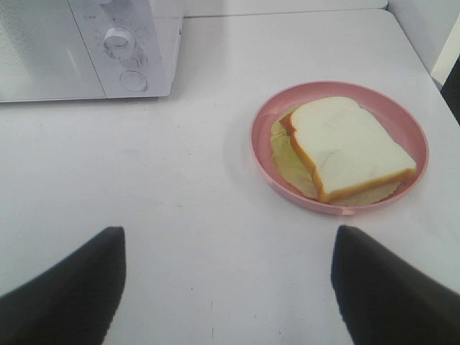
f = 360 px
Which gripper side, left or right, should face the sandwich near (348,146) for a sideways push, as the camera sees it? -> right
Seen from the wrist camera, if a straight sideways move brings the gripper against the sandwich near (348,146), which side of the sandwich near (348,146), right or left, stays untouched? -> right
